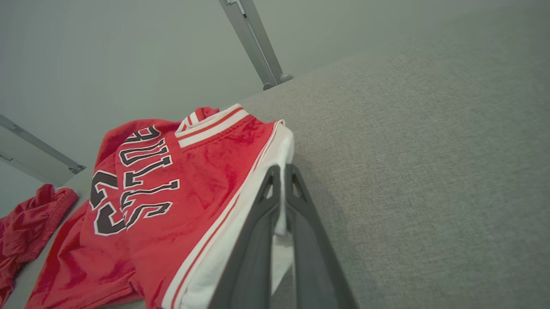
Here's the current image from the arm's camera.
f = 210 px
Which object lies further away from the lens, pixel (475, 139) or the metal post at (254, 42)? the metal post at (254, 42)
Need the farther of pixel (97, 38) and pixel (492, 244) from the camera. pixel (97, 38)
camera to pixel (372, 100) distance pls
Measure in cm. 23.9 centimeters
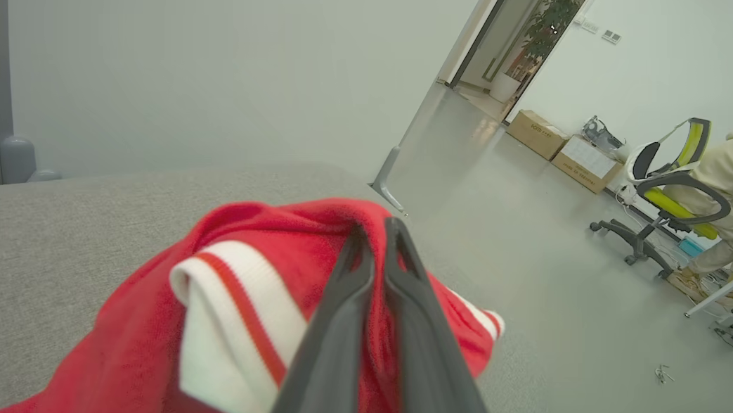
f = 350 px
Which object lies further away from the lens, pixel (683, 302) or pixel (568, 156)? pixel (568, 156)
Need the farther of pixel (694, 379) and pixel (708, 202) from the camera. pixel (708, 202)
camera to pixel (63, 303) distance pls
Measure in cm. 21.1 centimeters
